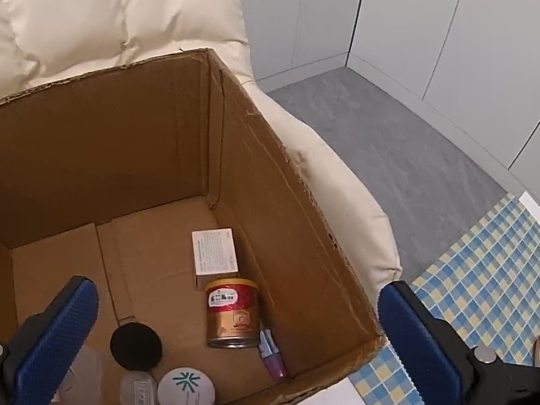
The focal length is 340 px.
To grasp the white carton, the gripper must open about 4.3 cm.
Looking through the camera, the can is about 30.2 cm away.
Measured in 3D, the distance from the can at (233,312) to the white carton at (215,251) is 6.9 cm.
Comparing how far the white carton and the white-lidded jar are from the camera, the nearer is the white-lidded jar.
